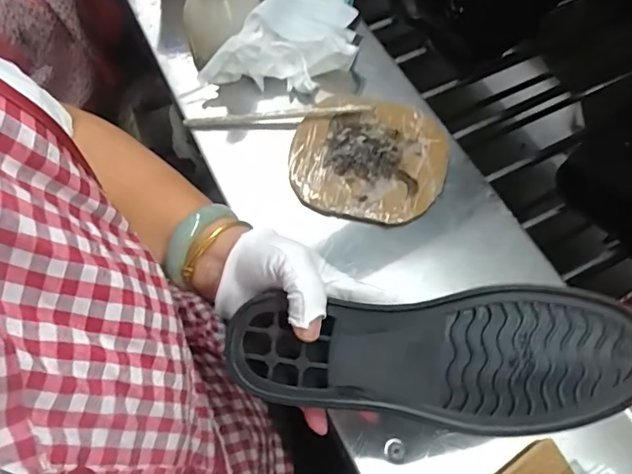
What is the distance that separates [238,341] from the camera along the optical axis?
0.32 m

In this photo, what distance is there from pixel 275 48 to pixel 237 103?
72 millimetres

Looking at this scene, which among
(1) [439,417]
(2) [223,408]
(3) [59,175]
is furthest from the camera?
(2) [223,408]

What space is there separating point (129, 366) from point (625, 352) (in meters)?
0.28

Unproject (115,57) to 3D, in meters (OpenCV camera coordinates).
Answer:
(-0.423, -0.379, 1.076)

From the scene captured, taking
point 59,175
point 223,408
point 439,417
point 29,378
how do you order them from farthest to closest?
point 223,408 > point 439,417 > point 59,175 > point 29,378

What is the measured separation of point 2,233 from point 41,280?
0.03 metres

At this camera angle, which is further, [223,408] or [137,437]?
[223,408]

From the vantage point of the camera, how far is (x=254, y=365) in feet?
1.05

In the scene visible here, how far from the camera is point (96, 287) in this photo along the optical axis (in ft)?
0.84

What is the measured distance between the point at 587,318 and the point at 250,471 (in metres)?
0.29

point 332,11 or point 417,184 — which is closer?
point 417,184

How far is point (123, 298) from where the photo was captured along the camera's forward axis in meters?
0.27

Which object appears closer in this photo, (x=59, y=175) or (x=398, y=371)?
(x=59, y=175)

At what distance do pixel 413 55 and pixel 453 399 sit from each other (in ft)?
1.49

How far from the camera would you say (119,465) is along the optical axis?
0.26m

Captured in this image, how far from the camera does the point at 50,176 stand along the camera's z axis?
0.25 m

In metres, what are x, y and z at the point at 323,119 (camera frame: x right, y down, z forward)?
(0.008, -0.124, 0.538)

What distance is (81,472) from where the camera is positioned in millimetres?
239

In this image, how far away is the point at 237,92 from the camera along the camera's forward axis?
56.1 cm

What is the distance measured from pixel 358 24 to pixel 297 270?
1.349 feet

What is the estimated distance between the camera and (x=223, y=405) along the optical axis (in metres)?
0.45

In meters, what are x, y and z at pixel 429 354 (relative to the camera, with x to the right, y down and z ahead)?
(0.070, 0.072, 0.311)
